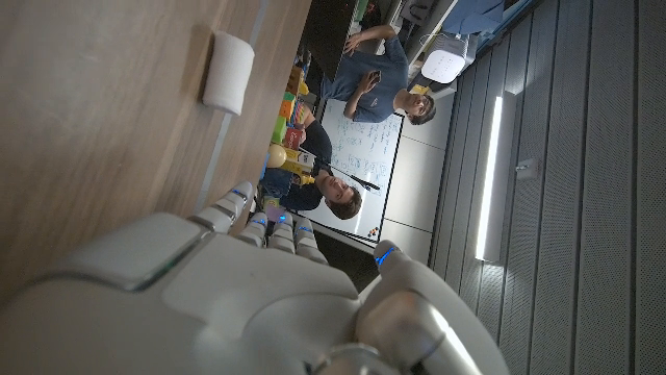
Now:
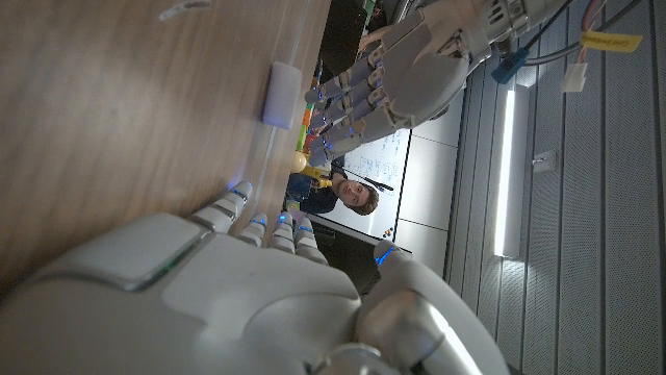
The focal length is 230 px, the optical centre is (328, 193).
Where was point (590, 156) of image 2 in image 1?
[570, 165]
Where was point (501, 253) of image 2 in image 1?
[482, 257]
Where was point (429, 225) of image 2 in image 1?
[414, 226]
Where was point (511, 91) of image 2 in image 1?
[499, 97]
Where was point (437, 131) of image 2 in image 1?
[426, 134]
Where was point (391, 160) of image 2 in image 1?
[380, 160]
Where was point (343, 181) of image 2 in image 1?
[327, 178]
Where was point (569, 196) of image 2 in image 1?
[549, 203]
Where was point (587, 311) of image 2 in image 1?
[560, 316]
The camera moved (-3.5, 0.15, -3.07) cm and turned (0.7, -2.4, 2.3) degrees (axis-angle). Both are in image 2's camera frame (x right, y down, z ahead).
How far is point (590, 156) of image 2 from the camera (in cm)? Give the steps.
Match in image 1: (570, 165)
Lens distortion: small
Corrected for the turn = (570, 165) rotated by (-0.7, 2.4, -2.3) degrees = (589, 156)
Parallax in x = 589 - 590 = -1 px, too small to triangulate
Estimated depth ≈ 131.0 cm
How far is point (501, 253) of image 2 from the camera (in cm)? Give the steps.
Match in image 1: (482, 257)
Lens distortion: small
Corrected for the turn = (482, 257) rotated by (-0.7, 2.4, -2.3) degrees = (500, 255)
Parallax in y = 255 - 253 = 2 px, too small to triangulate
Estimated depth ≈ 161.9 cm
